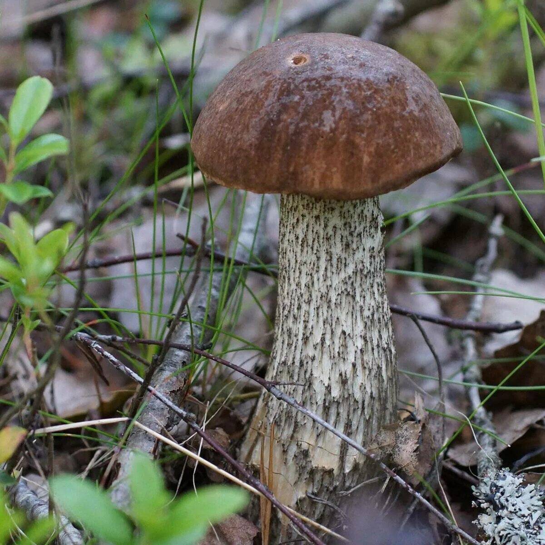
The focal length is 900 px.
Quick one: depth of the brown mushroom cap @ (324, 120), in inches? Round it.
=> 9 in
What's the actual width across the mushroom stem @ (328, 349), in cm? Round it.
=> 4 cm
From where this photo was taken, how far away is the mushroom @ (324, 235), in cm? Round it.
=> 26 cm
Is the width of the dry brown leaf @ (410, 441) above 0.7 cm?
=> yes
